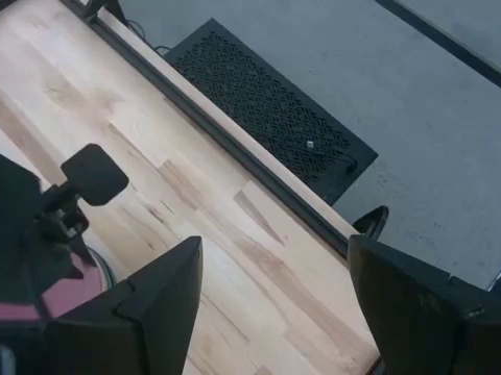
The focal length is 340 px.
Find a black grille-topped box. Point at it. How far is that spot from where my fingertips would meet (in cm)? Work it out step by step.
Where the fingertips would meet: pixel (276, 246), depth ≈ 10.9 cm
Black grille-topped box: pixel (310, 142), depth ≈ 84.9 cm
Ahead = object depth − fingertip depth = 84.9 − 10.9 = 74.0 cm
Right of the fingertips ≈ 15.7 cm
Down from the fingertips ≈ -13.7 cm
Distance = √(ahead² + right² + down²) = √(74.0² + 15.7² + (-13.7)²) = 76.9 cm
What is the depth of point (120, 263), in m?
0.48
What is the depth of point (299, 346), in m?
0.46
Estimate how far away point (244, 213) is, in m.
0.51
